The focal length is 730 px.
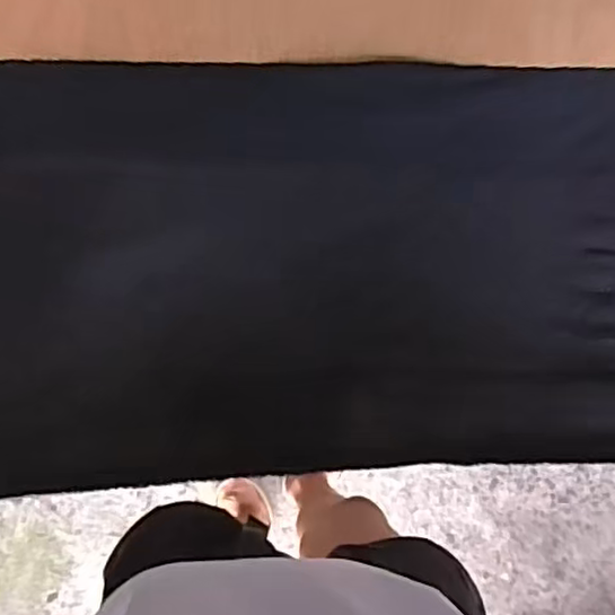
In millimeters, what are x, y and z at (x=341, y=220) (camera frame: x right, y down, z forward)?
(31, -76, 659)

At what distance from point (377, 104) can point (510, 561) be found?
3.457 ft

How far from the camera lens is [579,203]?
615 mm

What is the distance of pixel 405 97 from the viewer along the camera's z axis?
2.082 ft

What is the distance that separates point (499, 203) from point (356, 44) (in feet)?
0.584

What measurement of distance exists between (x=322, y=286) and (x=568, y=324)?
0.216 metres

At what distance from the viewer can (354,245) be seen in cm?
66.0

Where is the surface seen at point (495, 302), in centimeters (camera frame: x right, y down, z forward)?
(16.6, -0.3, 63.5)

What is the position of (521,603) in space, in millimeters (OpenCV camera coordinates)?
(425, 586, 1385)

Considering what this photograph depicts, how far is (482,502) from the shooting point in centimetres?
137.6

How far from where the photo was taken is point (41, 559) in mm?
1304

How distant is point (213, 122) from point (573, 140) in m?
0.303

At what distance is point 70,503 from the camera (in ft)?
4.302

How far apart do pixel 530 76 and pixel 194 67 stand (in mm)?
282

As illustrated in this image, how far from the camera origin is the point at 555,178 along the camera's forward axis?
62.2 cm

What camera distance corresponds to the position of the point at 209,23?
0.604m

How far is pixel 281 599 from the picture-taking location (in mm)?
473
